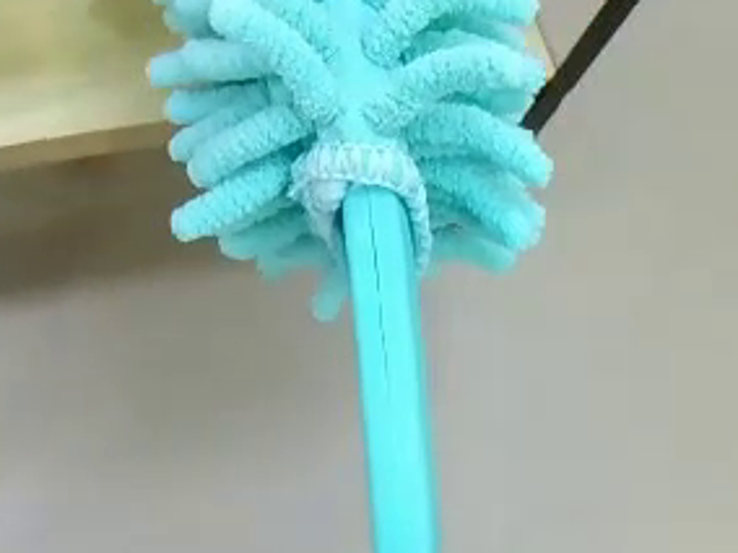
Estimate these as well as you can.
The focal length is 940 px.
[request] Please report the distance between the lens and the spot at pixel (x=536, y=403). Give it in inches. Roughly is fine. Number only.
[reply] 18
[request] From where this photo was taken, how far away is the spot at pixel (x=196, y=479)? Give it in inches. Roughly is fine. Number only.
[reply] 16
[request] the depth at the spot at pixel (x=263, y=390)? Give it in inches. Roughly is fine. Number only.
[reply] 16
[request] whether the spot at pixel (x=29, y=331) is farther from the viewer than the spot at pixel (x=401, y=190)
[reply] yes
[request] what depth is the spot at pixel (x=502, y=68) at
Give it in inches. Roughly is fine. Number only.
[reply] 5
